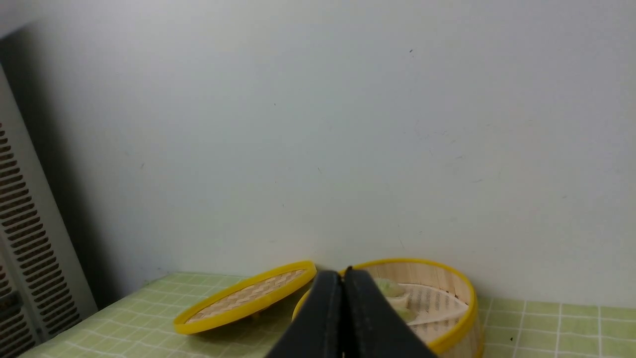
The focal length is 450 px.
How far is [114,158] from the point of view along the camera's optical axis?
1096 mm

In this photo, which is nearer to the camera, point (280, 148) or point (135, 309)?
point (280, 148)

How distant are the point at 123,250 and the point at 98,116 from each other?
1.210ft

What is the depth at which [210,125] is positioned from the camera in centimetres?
90.1

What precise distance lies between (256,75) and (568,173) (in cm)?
52.4

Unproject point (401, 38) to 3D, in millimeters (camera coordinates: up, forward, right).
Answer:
(215, 654, 107)

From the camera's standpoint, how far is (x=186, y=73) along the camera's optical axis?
2.911ft

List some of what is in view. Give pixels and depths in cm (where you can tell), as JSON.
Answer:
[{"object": "basket", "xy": [459, 317]}, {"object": "vented panel", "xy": [25, 233], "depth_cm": 107.8}]

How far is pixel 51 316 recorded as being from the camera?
1117mm

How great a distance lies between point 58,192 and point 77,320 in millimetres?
365

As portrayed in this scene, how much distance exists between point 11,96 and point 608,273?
1290 mm

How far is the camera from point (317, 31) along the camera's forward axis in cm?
71.7

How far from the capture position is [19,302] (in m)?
1.050

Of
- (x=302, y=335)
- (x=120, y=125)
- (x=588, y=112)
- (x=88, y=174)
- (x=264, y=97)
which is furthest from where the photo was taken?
(x=88, y=174)

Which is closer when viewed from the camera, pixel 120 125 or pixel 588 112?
pixel 588 112

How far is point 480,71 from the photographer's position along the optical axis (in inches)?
24.26

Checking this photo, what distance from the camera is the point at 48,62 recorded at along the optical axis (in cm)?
109.6

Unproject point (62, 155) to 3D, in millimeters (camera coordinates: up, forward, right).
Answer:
(84, 1208, -707)
